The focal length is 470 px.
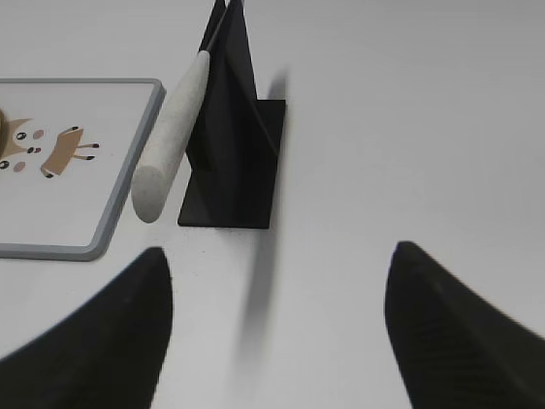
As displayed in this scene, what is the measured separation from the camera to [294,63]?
51.5cm

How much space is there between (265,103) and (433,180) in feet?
0.596

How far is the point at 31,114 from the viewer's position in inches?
19.47

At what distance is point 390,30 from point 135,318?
0.517 meters

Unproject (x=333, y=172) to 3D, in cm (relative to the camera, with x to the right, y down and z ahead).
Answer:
(5.4, -2.9, 42.2)

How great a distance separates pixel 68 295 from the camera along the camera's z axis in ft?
1.233

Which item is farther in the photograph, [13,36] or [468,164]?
[13,36]

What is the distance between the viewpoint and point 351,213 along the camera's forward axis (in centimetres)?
39.4

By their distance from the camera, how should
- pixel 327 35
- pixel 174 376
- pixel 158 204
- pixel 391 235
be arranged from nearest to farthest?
pixel 158 204 → pixel 174 376 → pixel 391 235 → pixel 327 35

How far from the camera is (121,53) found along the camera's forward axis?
550mm

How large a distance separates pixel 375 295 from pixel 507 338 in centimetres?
28.0

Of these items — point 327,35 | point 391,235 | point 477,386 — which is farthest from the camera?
point 327,35

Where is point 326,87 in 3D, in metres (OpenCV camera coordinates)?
(0.056, -0.121, 0.488)

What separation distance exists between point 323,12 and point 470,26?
170mm

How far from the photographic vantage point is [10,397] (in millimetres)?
65

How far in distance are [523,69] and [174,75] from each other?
1.196 ft

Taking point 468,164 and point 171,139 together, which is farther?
point 468,164

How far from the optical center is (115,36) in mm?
570

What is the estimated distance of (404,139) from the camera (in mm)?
436

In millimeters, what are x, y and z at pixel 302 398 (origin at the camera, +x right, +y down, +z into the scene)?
(19, 125, 314)

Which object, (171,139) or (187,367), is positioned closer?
(171,139)

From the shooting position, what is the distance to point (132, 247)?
0.397 m

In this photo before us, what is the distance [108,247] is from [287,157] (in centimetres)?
17.3
